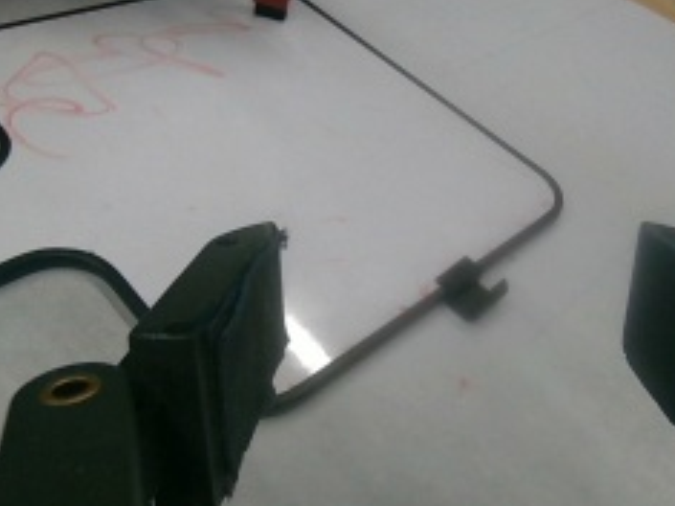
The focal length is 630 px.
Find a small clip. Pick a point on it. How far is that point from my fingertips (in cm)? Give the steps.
Where the fingertips would meet: pixel (456, 286), depth ≈ 11.2 cm
Small clip: pixel (469, 288), depth ≈ 20.9 cm
Forward = object depth − fingertip depth = 20.9 − 11.2 = 9.7 cm
Right of the fingertips ≈ 1.2 cm
Down from the fingertips ≈ 0.7 cm
Straight-line distance = √(forward² + right² + down²) = √(9.7² + 1.2² + 0.7²) = 9.8 cm
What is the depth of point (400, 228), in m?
0.220
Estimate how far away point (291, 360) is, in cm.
17.6
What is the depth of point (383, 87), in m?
0.278
